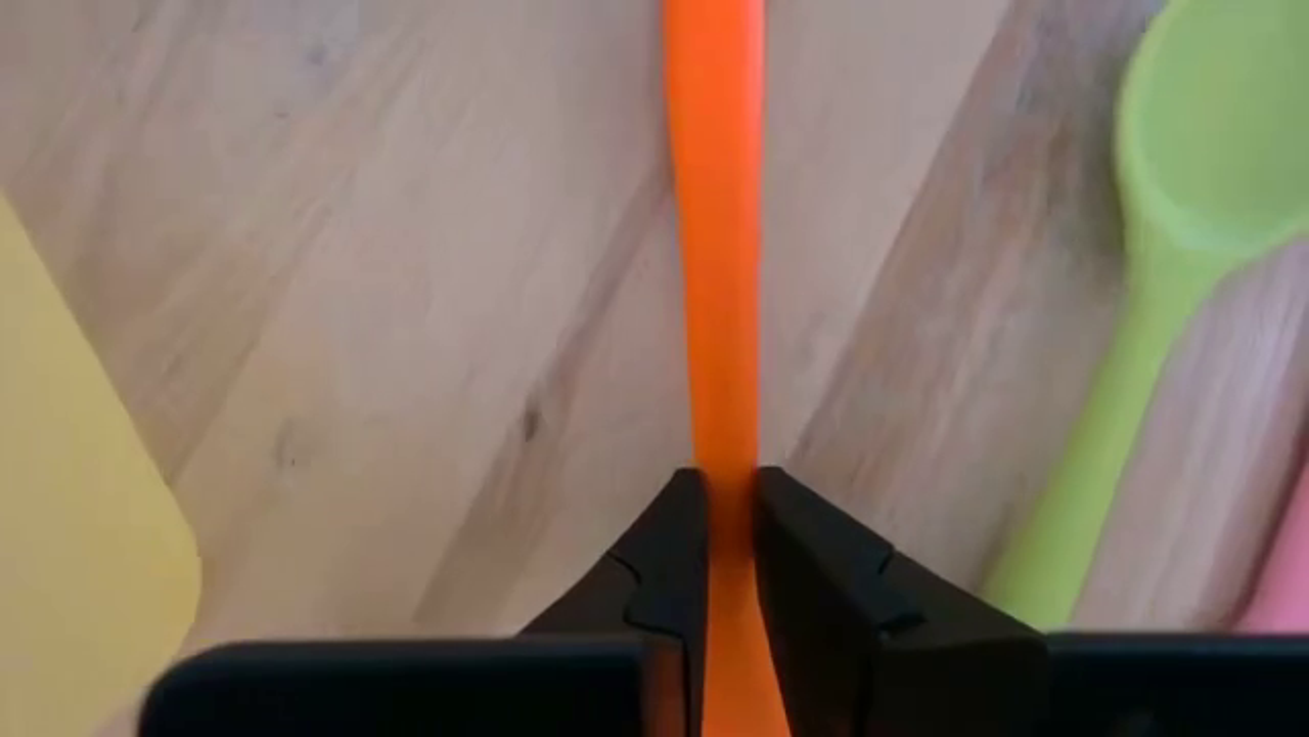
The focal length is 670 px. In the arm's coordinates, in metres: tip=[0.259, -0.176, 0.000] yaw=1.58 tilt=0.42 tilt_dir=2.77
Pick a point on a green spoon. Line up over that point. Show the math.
Green spoon: at (1187, 187)
Where the gripper would land: (713, 487)
Error right in the image ≈ 0.082 m
Error up in the image ≈ 0.052 m
Image right, in the arm's axes = (cos(yaw), sin(yaw)) = (cos(1.58), sin(1.58)) = (-0.009, 1.000)
Image up, in the arm's axes = (-sin(yaw), cos(yaw)) = (-1.000, -0.009)
Move = error right · image right + error up · image up = 0.082 · (-0.009, 1.000) + 0.052 · (-1.000, -0.009) = (-0.053, 0.082) m
New position = tip + move = (0.259, -0.176) + (-0.053, 0.082) = (0.206, -0.094) m
Length of the move = √((-0.053)² + 0.082²) = 0.098 m
Lined up before moving (within 0.02 m)? 0.098 ≥ 0.02, so no
